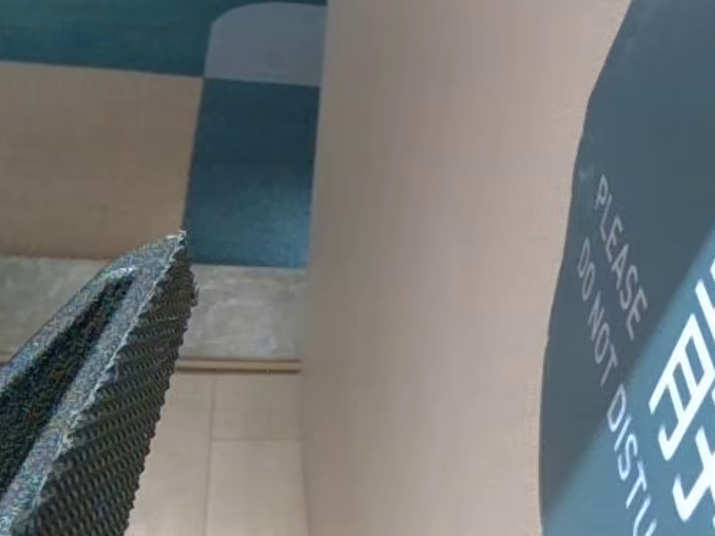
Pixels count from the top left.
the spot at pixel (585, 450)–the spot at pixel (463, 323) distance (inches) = 9.9
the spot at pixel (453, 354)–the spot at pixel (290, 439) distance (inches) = 35.3
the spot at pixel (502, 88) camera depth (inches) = 12.8
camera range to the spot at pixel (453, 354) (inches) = 15.2
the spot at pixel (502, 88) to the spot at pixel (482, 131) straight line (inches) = 1.1
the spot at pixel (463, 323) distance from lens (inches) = 14.6
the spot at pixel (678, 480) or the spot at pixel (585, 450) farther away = spot at pixel (585, 450)
